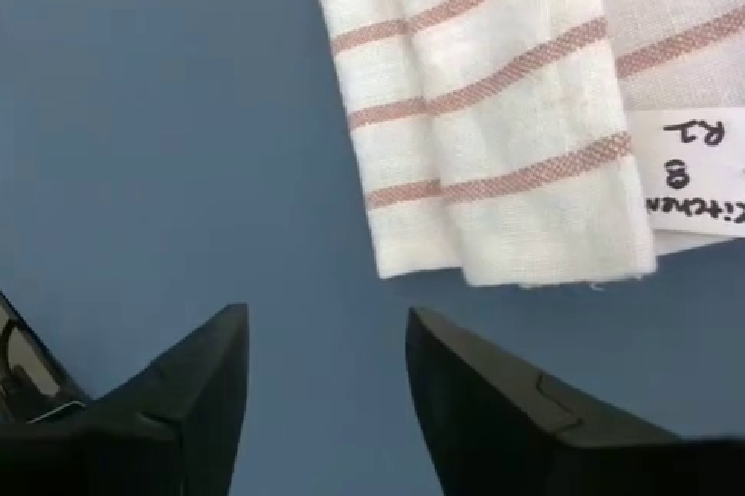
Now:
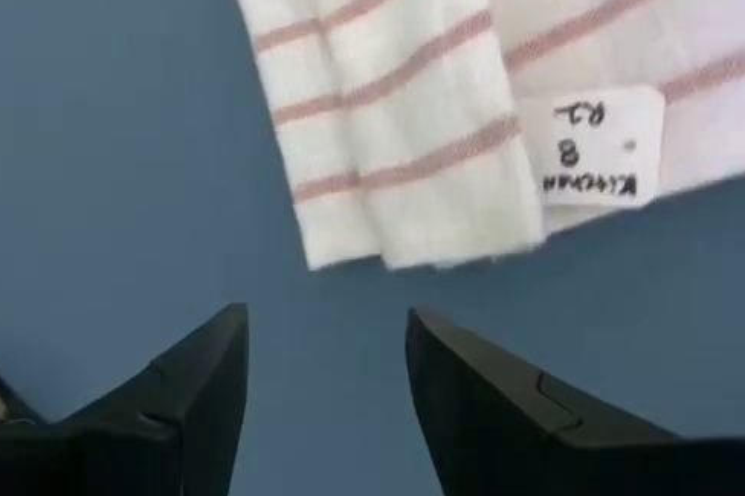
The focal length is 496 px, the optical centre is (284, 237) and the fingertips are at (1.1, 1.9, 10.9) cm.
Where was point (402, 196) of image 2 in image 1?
[488, 210]
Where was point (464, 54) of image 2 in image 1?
[572, 64]
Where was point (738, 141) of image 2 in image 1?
out of view
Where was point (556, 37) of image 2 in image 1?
[671, 48]
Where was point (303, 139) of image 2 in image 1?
[379, 144]
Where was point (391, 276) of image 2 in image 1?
[473, 292]
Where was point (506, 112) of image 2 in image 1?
[617, 130]
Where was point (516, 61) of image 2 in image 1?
[623, 73]
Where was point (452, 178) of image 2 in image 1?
[549, 196]
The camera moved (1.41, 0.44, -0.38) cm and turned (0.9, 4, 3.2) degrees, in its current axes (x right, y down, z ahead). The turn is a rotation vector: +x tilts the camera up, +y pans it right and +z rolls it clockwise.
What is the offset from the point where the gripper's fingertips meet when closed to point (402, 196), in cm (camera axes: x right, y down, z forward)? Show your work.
In image 1: (488, 210)
Lens distortion: small
With the camera's turn undone = (488, 210) rotated by (-0.9, -4, -3.2) degrees = (447, 208)
Disparity in x = 447 - 402 = 45 px
Pixels from centre = 447 - 284 = 163 px
Depth = (focal length × move right - pixels from centre × move ahead) / disparity = (496 × 1.41 - 163 × (-0.38)) / 45 = (699.36 - (-61.94)) / 45 = 761.3 / 45 = 16.9 cm
Right of the camera = (x - centre x) × depth / focal length = (402 - 284) × 16.9 / 496 = 4.0 cm
Down from the camera = (y - centre y) × depth / focal length = (196 - 237) × 16.9 / 496 = -1.4 cm
From the fingertips = (right, down, depth) - fingertips = (4.0, -1.4, 16.9) - (1.1, 1.9, 10.9) = (2.9, -3.3, 6.0) cm
Between the fingers? no
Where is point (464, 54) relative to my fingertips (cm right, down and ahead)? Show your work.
In image 1: (572, 64)
Lens distortion: small
With the camera's turn undone = (572, 64) rotated by (-0.9, -4, -3.2) degrees = (517, 65)
Disparity in x = 517 - 464 = 53 px
Pixels from centre = 517 - 284 = 233 px
Depth = (focal length × move right - pixels from centre × move ahead) / disparity = (496 × 1.41 - 233 × (-0.38)) / 53 = (699.36 - (-88.54)) / 53 = 787.9 / 53 = 14.9 cm
Right of the camera = (x - centre x) × depth / focal length = (464 - 284) × 14.9 / 496 = 5.4 cm
Down from the camera = (y - centre y) × depth / focal length = (54 - 237) × 14.9 / 496 = -5.5 cm
From the fingertips = (right, down, depth) - fingertips = (5.4, -5.5, 14.9) - (1.1, 1.9, 10.9) = (4.3, -7.4, 4.0) cm
Between the fingers? no
